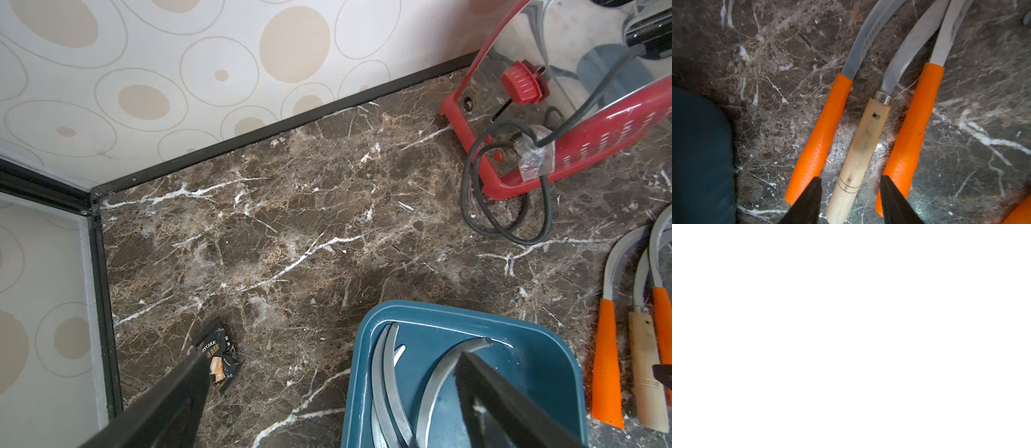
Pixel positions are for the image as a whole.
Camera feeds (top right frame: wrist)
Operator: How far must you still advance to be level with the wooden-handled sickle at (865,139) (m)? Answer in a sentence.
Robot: The remaining forward travel before the fingers are even with the wooden-handled sickle at (865,139) is 0.025m.
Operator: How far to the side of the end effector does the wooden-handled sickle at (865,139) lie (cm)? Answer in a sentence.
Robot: To line the gripper up with the wooden-handled sickle at (865,139), it needs to move 1.2cm to the right.
